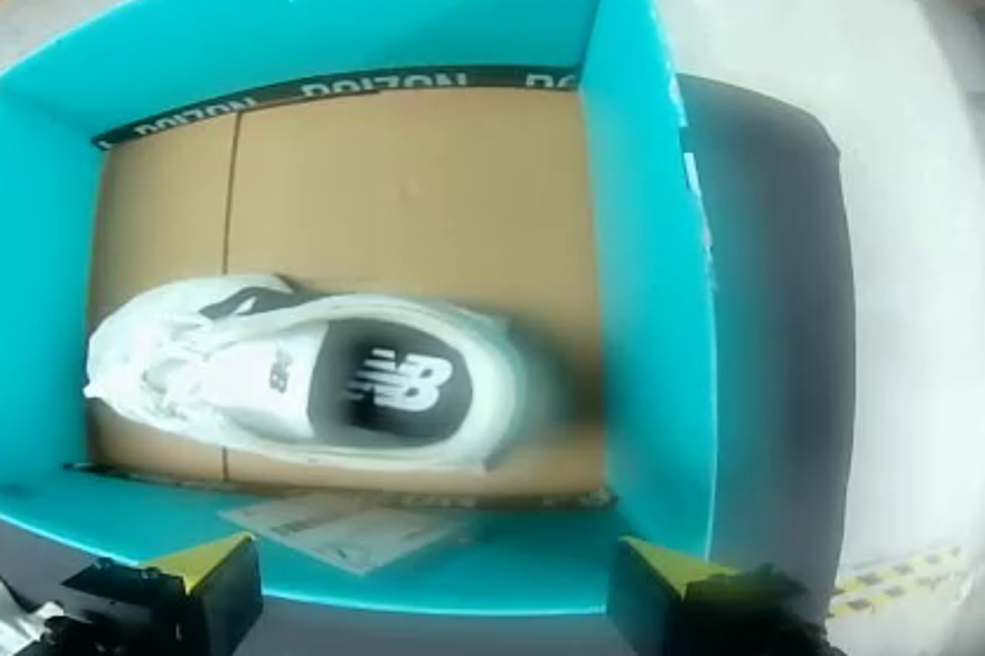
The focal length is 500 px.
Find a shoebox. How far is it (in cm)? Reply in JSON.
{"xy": [429, 111], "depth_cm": 30.5}
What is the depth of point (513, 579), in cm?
17.4
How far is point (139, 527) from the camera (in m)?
0.205
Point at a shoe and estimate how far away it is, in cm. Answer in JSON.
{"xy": [356, 382], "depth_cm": 25.4}
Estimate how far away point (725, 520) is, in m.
0.288
